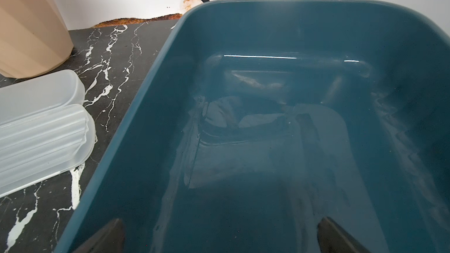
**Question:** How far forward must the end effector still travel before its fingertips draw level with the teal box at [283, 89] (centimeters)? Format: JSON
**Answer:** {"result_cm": 16.0}

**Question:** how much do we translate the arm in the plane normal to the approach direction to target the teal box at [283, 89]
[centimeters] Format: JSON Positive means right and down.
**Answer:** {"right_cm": 7.1, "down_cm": -1.0}

